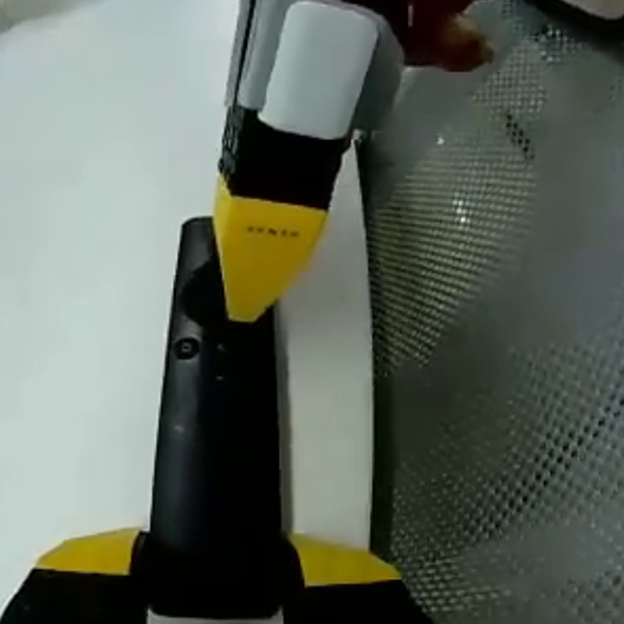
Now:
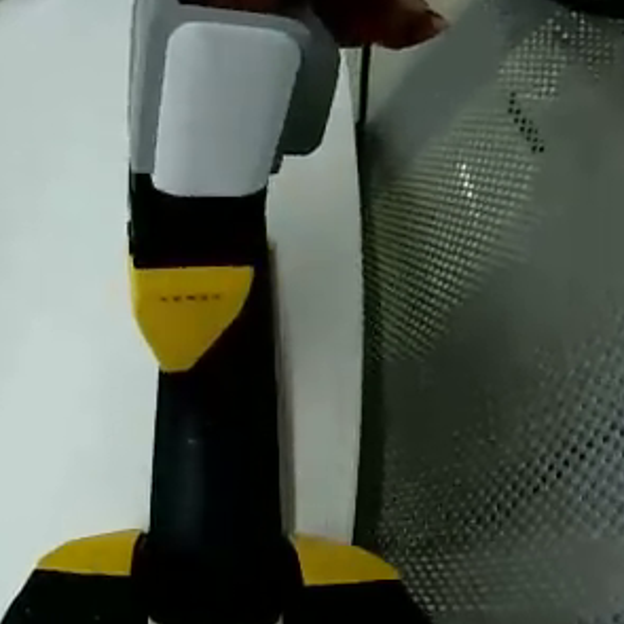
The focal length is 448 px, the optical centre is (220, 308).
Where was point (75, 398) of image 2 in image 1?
[88, 394]
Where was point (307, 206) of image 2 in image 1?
hidden
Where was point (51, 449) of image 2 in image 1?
[63, 443]
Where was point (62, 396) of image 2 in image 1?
[75, 392]
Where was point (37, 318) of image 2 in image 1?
[51, 318]
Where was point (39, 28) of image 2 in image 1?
[52, 53]
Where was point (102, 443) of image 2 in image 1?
[115, 437]
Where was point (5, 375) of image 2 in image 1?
[18, 371]
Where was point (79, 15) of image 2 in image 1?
[91, 43]
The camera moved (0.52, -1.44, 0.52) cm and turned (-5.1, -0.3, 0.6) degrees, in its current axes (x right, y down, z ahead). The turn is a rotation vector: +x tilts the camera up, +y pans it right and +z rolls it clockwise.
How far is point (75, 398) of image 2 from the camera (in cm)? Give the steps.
Same point in image 1: (88, 394)
Lens distortion: too large to triangulate
Estimated depth ≈ 15.1 cm
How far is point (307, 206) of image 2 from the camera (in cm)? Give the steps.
Same point in image 1: hidden, so can't triangulate
Estimated depth ≈ 19.5 cm
